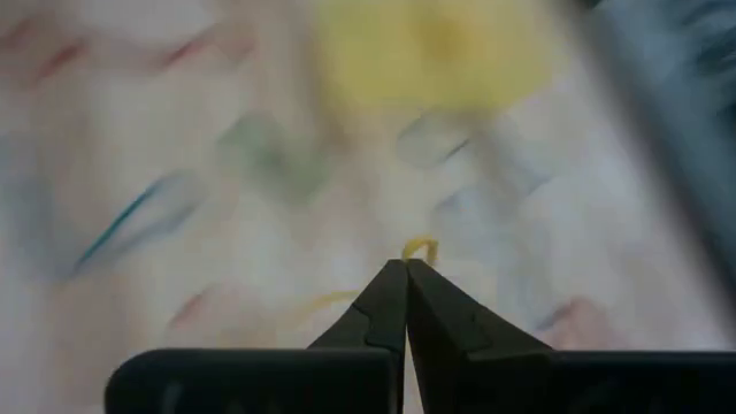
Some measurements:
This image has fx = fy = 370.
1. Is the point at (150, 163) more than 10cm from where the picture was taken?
yes
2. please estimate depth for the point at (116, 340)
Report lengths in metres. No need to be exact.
0.20m
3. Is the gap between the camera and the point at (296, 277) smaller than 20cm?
no
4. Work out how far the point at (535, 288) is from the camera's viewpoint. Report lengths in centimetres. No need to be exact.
31cm
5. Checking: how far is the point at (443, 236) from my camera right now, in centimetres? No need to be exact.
29cm
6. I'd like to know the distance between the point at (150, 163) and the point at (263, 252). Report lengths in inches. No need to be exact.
4in
